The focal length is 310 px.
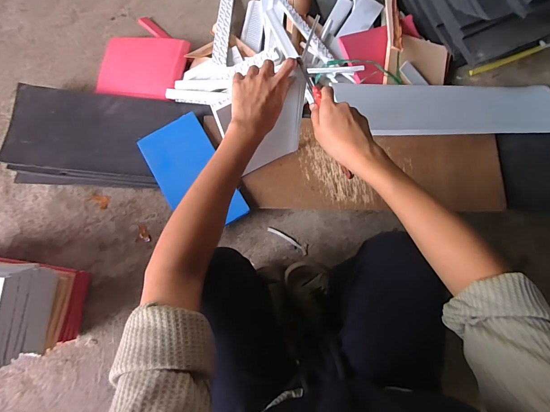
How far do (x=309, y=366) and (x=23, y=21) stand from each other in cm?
114.4

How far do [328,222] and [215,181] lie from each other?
47.7 cm

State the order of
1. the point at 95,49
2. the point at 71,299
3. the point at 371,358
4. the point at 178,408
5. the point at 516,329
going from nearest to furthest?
the point at 178,408 → the point at 516,329 → the point at 371,358 → the point at 71,299 → the point at 95,49

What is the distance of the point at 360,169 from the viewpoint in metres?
0.38

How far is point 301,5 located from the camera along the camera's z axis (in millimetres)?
830

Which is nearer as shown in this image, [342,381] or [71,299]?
[342,381]

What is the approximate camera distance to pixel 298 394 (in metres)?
0.42

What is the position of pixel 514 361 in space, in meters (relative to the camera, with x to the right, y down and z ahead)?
(0.192, 0.125, 0.245)

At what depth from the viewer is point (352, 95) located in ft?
2.49

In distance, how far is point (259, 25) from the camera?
0.84 meters

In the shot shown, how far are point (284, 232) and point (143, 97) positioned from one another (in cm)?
48.6

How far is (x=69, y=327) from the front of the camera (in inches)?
26.52

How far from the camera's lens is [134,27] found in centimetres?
85.3

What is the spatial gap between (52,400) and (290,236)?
0.66m

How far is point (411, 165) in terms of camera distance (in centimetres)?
72.1

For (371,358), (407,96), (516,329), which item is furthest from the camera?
(407,96)

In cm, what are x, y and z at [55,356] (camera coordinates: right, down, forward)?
(-50.0, 34.4, 70.4)

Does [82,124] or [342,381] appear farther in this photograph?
[82,124]

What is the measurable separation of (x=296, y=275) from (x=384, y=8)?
740 millimetres

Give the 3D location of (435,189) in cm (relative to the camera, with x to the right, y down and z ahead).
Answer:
(37.6, -3.9, 71.4)

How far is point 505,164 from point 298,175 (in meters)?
0.52

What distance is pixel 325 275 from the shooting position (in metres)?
0.70

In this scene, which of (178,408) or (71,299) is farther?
(71,299)
